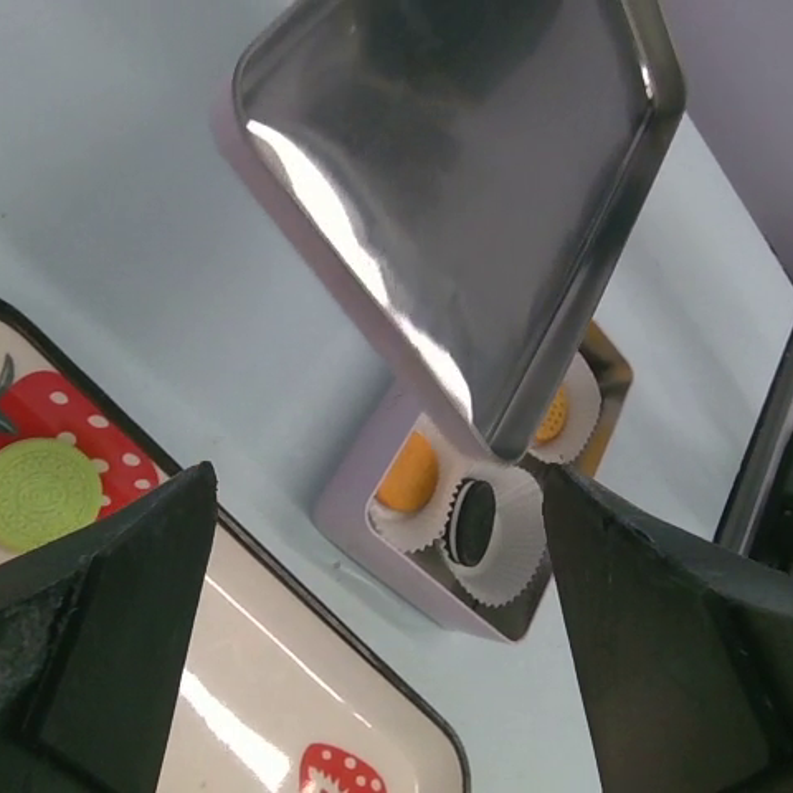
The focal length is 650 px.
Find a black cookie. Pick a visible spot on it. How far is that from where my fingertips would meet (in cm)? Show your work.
Where the fingertips would meet: pixel (375, 478), depth ≈ 14.9 cm
Black cookie: pixel (474, 517), depth ≈ 34.4 cm
Ahead = object depth - fingertip depth = 34.4 - 14.9 = 19.5 cm
Right of the fingertips ≈ 5.0 cm
Down from the fingertips ≈ 4.4 cm
Distance = sqrt(ahead^2 + right^2 + down^2) = sqrt(19.5^2 + 5.0^2 + 4.4^2) = 20.6 cm
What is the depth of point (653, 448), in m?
0.48
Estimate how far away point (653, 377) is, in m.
0.49
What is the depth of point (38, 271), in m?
0.27
